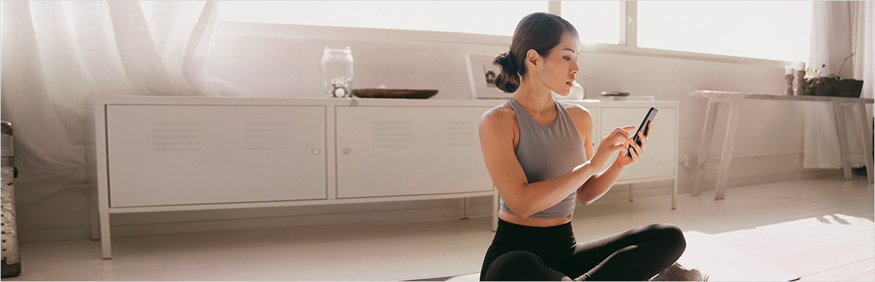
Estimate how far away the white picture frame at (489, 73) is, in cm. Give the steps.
Edge pixels: (471, 93), (512, 93)
Real size ≈ 18.8 cm
Apparent size = 512 − 471 = 41 px
Focal length ≈ 590 px
Depth = focal length × real size ÷ apparent size = 590 × 18.8 ÷ 41 = 270.5 cm
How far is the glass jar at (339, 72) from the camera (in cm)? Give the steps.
Edge pixels: (337, 48), (337, 97)
Real size ≈ 20.1 cm
Apparent size = 97 − 48 = 49 px
Depth = focal length × real size ÷ apparent size = 590 × 20.1 ÷ 49 = 242.0 cm
